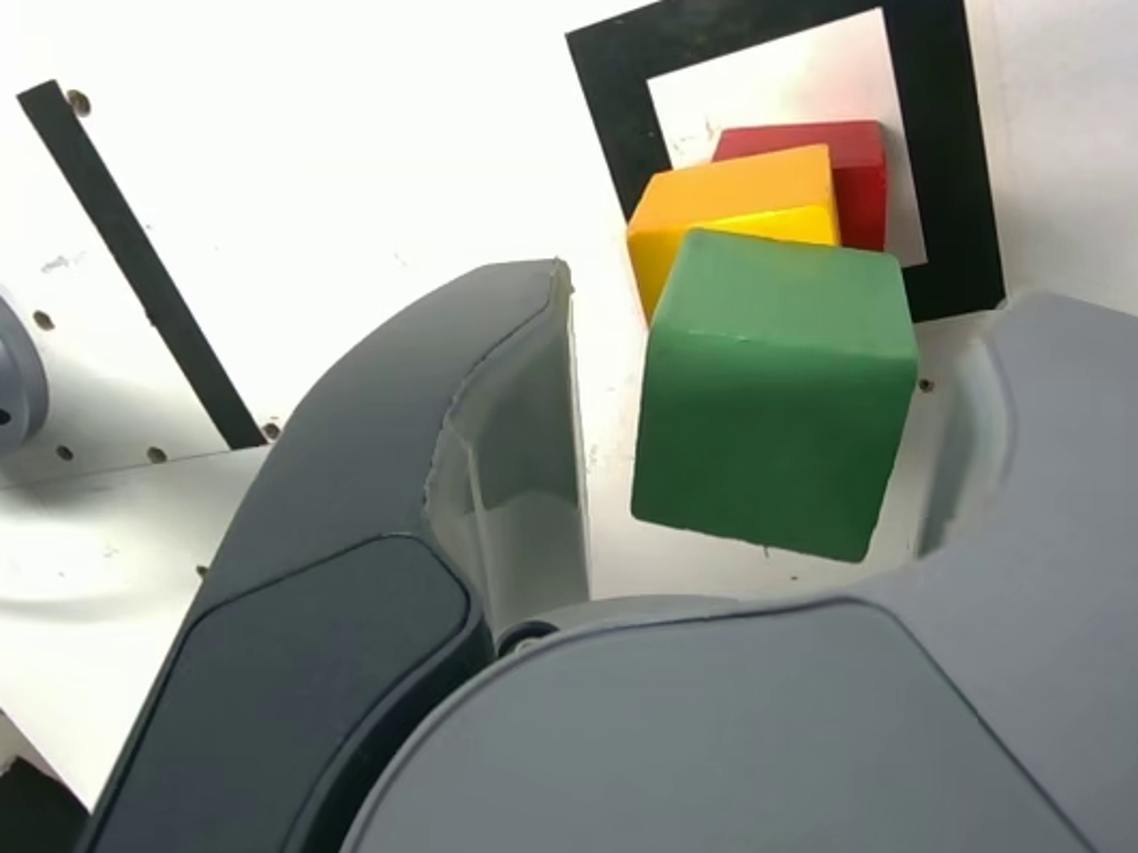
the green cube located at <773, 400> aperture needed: 1.5 in
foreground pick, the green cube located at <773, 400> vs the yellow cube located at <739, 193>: the green cube
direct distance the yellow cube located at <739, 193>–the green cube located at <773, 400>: 2.3 in
